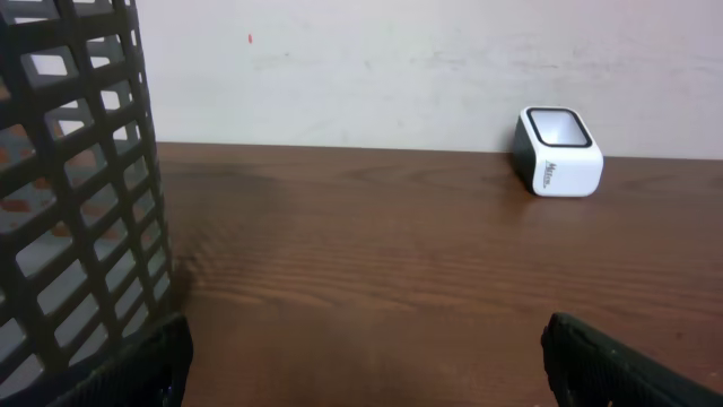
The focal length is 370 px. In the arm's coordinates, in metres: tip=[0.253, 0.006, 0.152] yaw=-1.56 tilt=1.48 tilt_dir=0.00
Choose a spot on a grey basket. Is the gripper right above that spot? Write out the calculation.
Grey basket: at (84, 230)
Going straight down, the gripper lands: below the picture
Offset right in the picture ≈ -0.137 m
Offset up in the picture ≈ 0.083 m
Picture right, in the arm's axes = (cos(yaw), sin(yaw)) = (cos(-1.56), sin(-1.56)) = (0.011, -1.000)
Picture up, in the arm's axes = (-sin(yaw), cos(yaw)) = (1.000, 0.011)
Move = offset right × picture right + offset up × picture up = -0.137 × (0.011, -1.000) + 0.083 × (1.000, 0.011) = (0.081, 0.138) m
Target = tip + move = (0.253, 0.006) + (0.081, 0.138) = (0.334, 0.144) m
Distance to move = √(0.081² + 0.138²) = 0.160 m
Lined up (within 0.02 m)? 0.160 ≥ 0.02, so no
